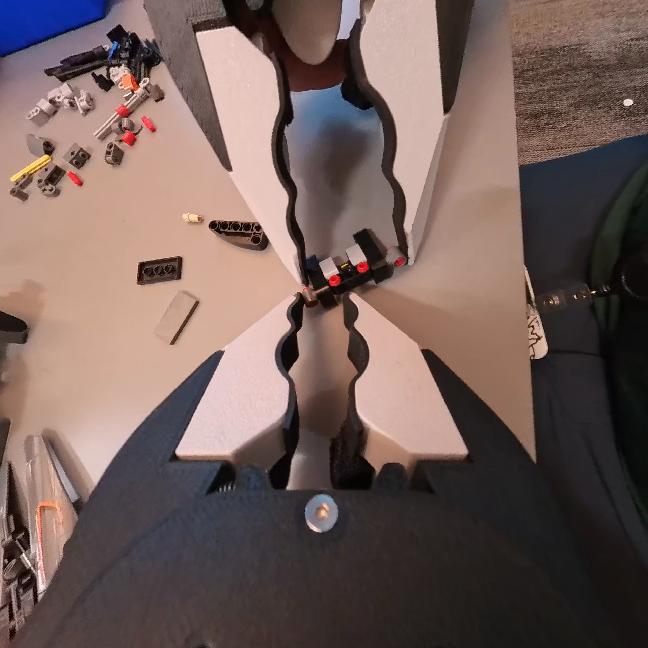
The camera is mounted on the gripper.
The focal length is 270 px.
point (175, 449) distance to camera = 0.064 m
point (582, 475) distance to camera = 0.161 m
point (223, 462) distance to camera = 0.062 m
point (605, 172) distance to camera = 0.227 m
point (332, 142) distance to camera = 0.178 m
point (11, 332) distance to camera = 0.189 m
